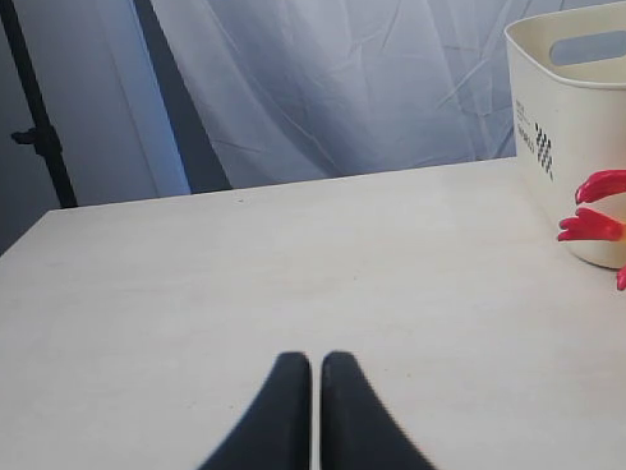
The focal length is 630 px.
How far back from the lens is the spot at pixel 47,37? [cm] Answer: 99 cm
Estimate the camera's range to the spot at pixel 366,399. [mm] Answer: 97 mm
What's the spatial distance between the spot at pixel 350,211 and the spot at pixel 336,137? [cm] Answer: 30 cm
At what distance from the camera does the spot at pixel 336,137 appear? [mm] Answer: 894 mm
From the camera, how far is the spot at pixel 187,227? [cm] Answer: 65 cm
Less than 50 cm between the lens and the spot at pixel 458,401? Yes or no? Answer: yes
